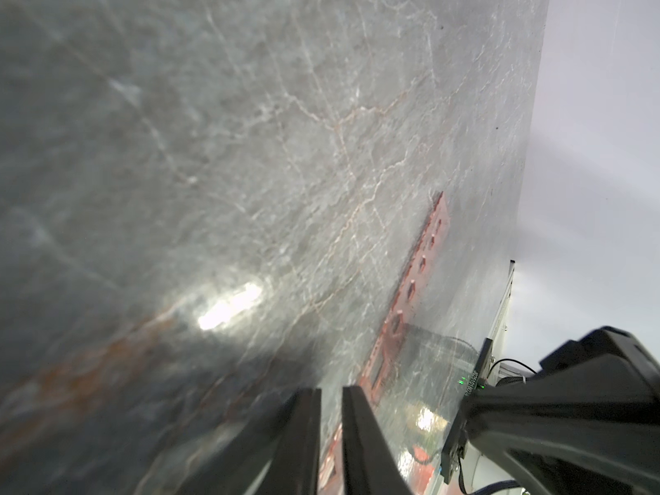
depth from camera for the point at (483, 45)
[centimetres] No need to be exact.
That's 18 cm.
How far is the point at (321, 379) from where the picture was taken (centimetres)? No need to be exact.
Somewhere near 10 cm.
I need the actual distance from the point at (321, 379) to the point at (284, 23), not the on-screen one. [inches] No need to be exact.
It's about 4 in.
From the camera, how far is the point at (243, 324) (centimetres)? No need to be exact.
Somewhere near 7 cm.
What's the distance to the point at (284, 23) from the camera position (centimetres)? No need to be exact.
6 cm.
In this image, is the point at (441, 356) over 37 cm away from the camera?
No.
